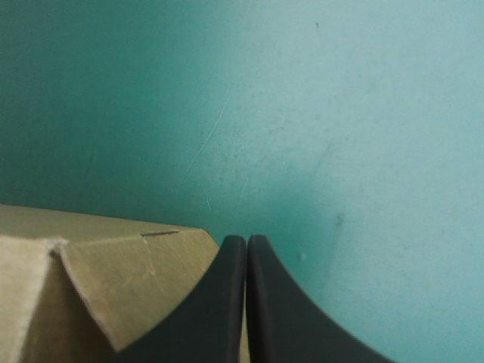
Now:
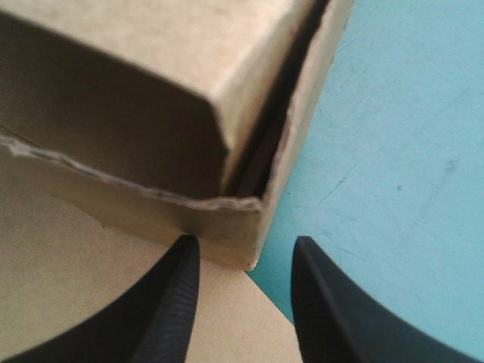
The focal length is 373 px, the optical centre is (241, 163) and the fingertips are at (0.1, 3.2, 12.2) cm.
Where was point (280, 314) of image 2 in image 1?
out of view
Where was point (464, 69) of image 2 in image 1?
[325, 121]
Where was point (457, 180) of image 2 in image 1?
[348, 231]
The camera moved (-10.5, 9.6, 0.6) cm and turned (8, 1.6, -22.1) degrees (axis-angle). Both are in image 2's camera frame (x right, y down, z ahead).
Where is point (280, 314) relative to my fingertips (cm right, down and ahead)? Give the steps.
Same point in image 1: out of view, so can't triangulate
Depth ≈ 21.8 cm
Right of the camera = (x - centre x) × depth / focal length = (280 - 241) × 21.8 / 373 = 2.3 cm
Down from the camera = (y - centre y) × depth / focal length = (314 - 163) × 21.8 / 373 = 8.8 cm
Offset = (right, down, depth) - fingertips = (2.3, 8.8, 21.8) - (0.1, 3.2, 12.2) = (2.2, 5.6, 9.6) cm
Between the fingers? no
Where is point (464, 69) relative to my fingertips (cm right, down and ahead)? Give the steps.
Same point in image 1: (325, 121)
Lens distortion: small
Without the rotation = (325, 121) rotated by (-8, -1.6, 22.1) degrees = (314, 205)
Parallax in x = 314 - 464 = -150 px
Pixels from centre = 314 - 241 = 73 px
Depth = (focal length × move right - pixels from centre × move ahead) / parallax = (373 × (-10.5) - 73 × 0.6) / (-150) = (-3916.5 - 43.8) / (-150) = -3960.3 / (-150) = 26.4 cm
Right of the camera ≈ 15.6 cm
Down from the camera ≈ -6.6 cm
Offset = (right, down, depth) - fingertips = (15.6, -6.6, 26.4) - (0.1, 3.2, 12.2) = (15.5, -9.8, 14.2) cm
Between the fingers? no
